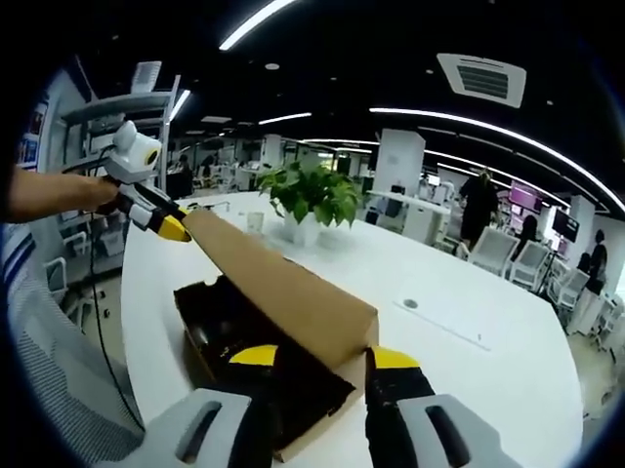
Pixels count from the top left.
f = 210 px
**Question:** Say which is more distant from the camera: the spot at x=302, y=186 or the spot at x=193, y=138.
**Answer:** spot at x=193, y=138

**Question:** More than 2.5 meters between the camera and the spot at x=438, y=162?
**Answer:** Yes.

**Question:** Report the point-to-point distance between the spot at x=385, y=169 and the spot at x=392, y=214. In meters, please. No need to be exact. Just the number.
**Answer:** 1.6

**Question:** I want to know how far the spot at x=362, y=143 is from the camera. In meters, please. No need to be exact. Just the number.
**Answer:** 5.5

